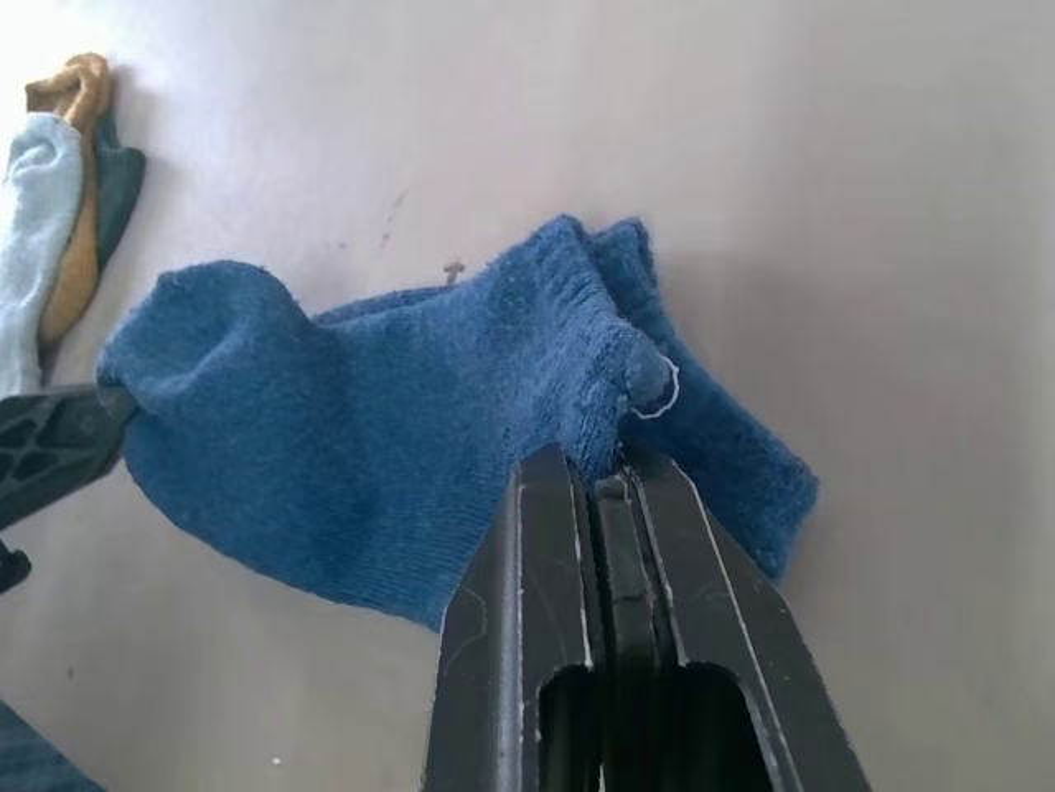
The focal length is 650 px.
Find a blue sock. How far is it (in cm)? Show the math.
Position in the image: (338, 452)
Endpoints: (375, 312), (415, 620)
Size in pixels = sqrt((415 - 375)**2 + (620 - 312)**2) = 311 px
True size ~ 7.2 cm
Depth = focal length * true size / size in pixels = 650 * 7.2 / 311 = 15.0 cm
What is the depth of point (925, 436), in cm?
11.6
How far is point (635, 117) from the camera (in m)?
0.167
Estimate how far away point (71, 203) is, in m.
0.304
